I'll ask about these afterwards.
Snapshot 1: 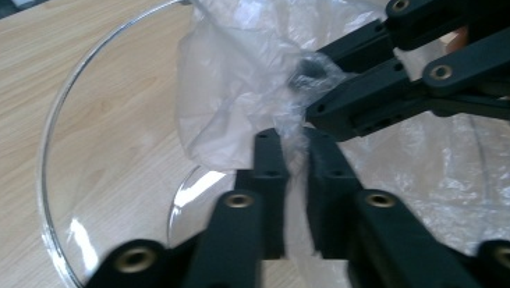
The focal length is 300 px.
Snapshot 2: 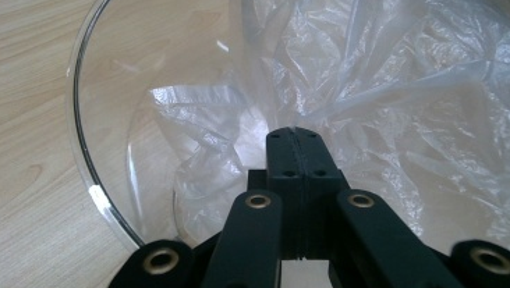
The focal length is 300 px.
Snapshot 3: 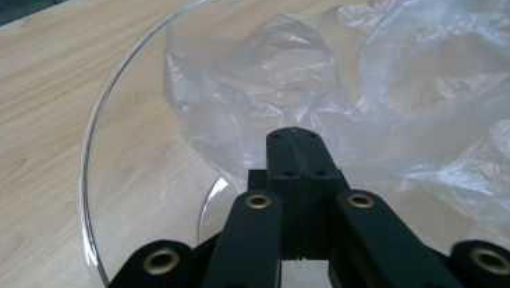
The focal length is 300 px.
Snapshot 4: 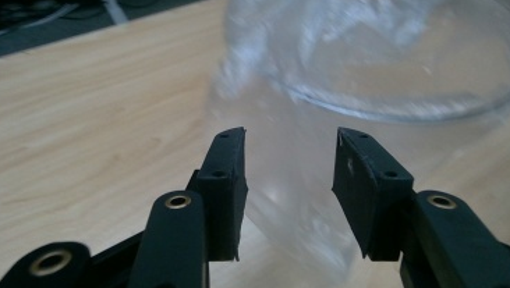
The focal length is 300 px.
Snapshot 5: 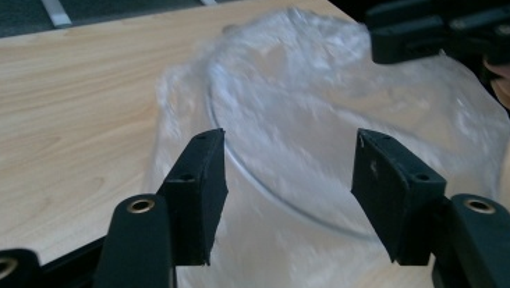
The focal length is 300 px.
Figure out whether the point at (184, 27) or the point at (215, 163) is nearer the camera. The point at (215, 163).
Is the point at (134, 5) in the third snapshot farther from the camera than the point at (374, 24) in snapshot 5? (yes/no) Yes.
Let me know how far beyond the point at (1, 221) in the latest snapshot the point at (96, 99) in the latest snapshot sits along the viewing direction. Roughly 9.3cm.
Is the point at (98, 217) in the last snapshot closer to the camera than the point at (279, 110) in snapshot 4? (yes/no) Yes.
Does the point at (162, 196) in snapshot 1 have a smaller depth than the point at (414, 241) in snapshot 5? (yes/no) No.
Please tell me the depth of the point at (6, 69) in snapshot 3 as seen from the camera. Roughly 30.6cm.
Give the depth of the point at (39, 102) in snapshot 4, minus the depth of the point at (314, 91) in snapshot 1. 24.8cm.
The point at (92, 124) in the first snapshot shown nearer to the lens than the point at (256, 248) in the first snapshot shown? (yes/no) No.
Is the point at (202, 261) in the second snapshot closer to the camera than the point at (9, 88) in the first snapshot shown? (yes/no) Yes.
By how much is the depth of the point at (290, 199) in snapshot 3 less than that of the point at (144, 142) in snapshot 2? 16.8cm.
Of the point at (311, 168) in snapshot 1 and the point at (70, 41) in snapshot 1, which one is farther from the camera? The point at (70, 41) in snapshot 1.
